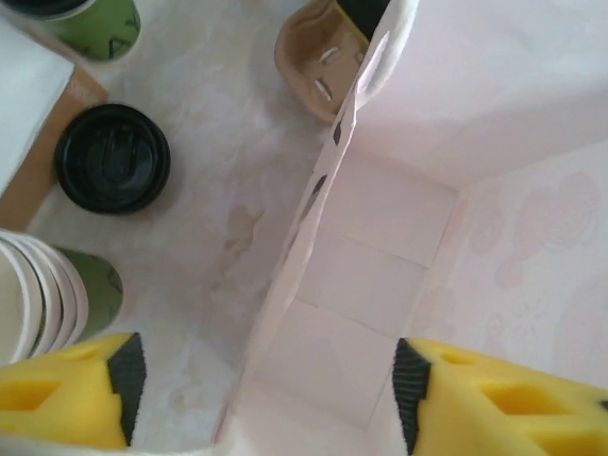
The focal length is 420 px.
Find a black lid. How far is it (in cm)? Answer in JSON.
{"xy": [114, 161], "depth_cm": 34.9}
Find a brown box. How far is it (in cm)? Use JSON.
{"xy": [19, 203], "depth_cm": 33.5}
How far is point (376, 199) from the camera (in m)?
0.350
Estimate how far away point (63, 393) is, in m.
0.067
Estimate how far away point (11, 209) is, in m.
0.330
